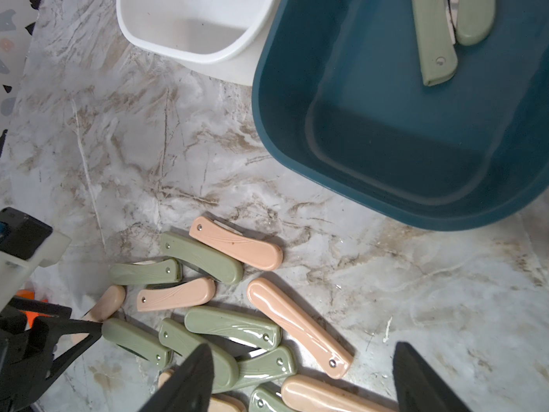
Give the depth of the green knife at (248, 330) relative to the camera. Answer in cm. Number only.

22.1

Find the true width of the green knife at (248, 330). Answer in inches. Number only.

0.9

